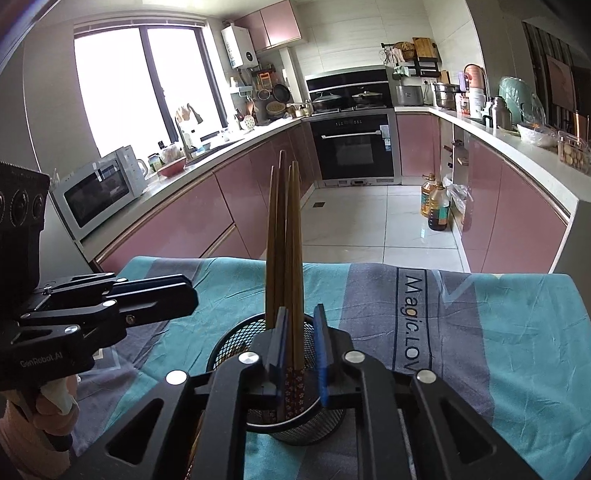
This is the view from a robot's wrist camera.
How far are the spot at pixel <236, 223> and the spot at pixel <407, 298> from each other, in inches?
~46 in
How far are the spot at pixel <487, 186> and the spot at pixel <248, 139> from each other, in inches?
~53 in
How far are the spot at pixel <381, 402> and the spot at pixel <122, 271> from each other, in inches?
~26 in
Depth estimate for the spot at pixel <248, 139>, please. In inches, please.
~55 in
